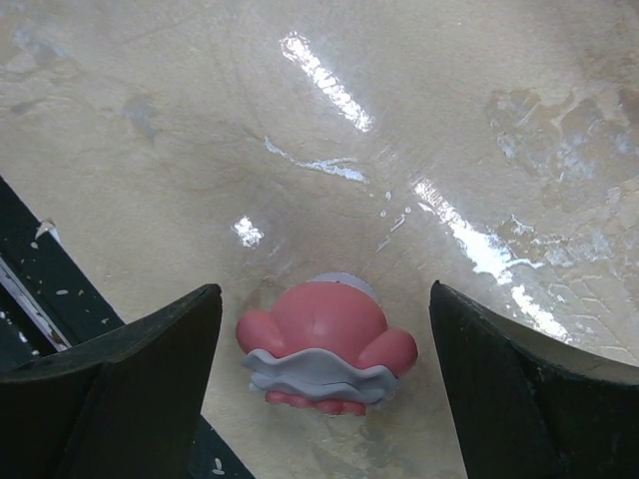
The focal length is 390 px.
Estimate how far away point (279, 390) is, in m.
0.114
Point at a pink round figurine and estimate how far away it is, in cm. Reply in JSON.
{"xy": [324, 351], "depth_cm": 10.6}
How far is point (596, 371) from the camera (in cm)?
6.8
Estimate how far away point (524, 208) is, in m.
0.157
